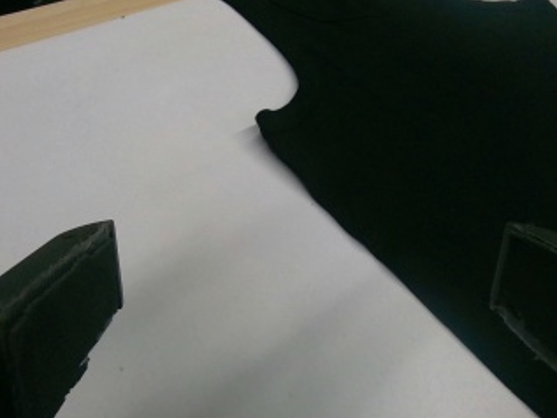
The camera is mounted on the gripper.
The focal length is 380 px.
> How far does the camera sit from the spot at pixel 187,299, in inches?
approximately 8 in
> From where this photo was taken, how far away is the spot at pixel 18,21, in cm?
approximately 36 cm
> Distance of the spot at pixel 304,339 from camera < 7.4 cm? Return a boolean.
false
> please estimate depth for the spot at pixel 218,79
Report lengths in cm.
approximately 29 cm
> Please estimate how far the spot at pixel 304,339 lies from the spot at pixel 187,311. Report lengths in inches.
approximately 2 in
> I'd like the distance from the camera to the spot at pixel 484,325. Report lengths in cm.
approximately 19 cm
